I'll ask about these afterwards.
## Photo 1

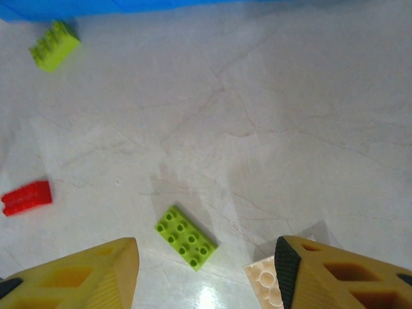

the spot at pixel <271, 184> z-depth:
0.24 meters
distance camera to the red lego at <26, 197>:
0.32 meters
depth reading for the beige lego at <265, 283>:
0.21 meters
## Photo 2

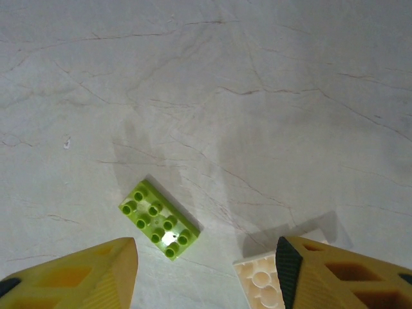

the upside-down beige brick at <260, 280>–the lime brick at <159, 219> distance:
0.09 meters
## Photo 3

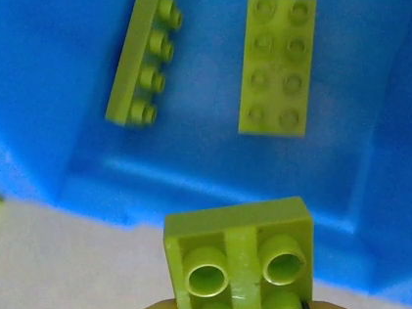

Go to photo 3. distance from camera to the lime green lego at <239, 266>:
0.08 meters
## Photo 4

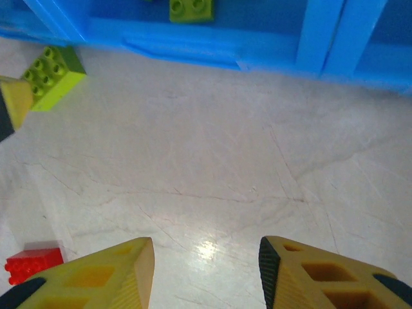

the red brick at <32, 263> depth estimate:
0.27 meters
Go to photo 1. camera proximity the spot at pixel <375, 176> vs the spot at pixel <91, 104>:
the spot at pixel <375, 176>
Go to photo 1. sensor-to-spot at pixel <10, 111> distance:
0.37 meters
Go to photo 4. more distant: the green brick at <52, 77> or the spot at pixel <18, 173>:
the spot at pixel <18, 173>
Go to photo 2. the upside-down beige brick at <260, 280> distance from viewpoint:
0.18 meters
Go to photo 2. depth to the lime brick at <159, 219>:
0.20 meters
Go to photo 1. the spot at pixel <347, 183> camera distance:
0.22 meters
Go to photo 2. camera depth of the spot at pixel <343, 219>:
0.18 meters
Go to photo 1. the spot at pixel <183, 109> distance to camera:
0.28 meters
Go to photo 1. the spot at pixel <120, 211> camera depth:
0.29 meters
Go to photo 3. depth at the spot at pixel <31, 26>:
0.12 meters
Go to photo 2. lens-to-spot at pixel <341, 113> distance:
0.17 meters
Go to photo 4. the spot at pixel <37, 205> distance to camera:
0.28 meters
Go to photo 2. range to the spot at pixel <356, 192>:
0.18 meters
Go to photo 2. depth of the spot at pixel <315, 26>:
0.17 meters
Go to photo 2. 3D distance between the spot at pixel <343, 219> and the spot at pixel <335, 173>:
0.03 meters
